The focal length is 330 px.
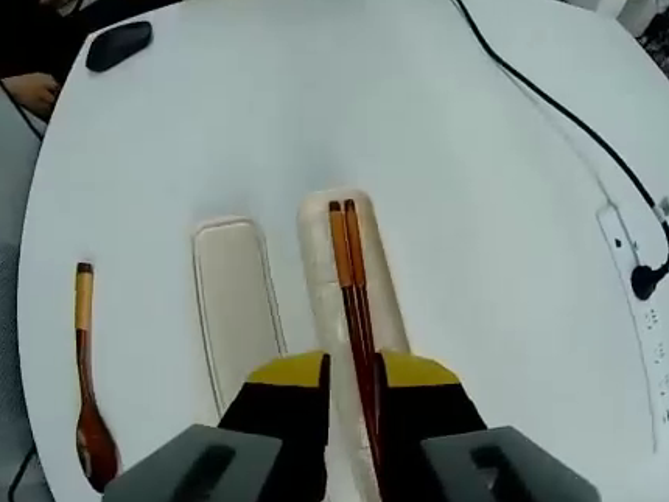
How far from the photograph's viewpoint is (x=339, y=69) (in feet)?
0.965

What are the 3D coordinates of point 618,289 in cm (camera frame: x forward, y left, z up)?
(22.9, -27.0, -5.0)

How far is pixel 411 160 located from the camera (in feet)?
0.856

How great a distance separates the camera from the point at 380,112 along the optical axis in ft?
0.908

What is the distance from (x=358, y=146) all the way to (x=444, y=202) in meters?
0.084

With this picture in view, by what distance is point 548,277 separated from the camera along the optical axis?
0.761 feet

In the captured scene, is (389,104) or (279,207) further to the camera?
(389,104)

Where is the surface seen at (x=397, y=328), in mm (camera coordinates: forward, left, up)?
(202, -39, -50)

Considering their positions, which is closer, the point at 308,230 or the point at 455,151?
the point at 308,230

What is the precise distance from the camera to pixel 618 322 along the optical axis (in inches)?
8.59

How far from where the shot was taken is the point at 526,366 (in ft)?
0.685

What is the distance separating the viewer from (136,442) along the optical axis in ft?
0.585

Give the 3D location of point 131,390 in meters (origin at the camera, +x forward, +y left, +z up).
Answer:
(0.191, 0.146, -0.107)

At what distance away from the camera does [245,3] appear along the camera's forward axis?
336mm

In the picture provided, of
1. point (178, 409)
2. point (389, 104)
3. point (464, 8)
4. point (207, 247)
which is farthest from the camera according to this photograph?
point (464, 8)

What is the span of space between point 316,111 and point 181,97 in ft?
0.462

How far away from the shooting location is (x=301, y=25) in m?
0.319

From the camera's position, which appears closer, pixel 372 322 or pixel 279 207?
pixel 372 322

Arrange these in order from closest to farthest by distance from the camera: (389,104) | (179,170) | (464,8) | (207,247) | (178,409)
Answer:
(178,409), (207,247), (179,170), (389,104), (464,8)

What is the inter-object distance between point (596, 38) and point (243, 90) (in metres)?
0.673

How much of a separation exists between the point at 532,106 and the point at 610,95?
208mm

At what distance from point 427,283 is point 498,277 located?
60 millimetres

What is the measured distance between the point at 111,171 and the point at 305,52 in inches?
9.18
